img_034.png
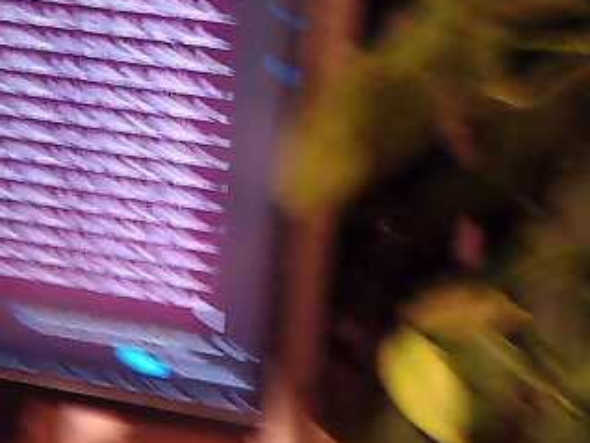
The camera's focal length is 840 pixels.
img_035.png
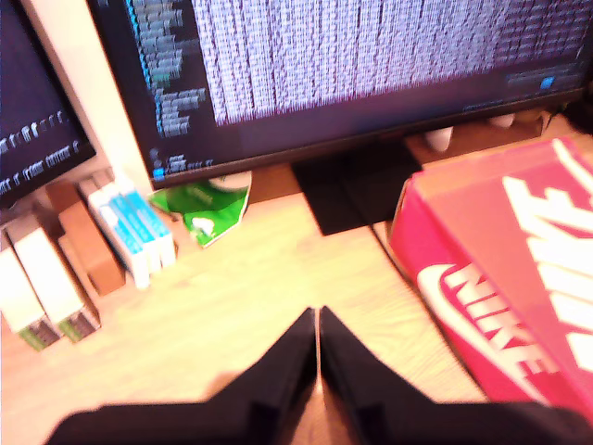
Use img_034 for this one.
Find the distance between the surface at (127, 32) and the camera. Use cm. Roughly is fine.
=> Roughly 36 centimetres
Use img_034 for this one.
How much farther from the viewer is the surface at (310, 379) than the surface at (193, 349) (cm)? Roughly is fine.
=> Roughly 14 centimetres
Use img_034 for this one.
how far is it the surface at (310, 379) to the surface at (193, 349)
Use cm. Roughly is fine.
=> Roughly 16 centimetres
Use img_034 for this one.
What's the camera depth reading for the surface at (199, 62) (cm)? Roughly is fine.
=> Roughly 36 centimetres
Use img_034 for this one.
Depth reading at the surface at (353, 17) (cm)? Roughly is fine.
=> Roughly 37 centimetres
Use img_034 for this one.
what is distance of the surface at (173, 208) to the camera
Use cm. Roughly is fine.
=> Roughly 38 centimetres
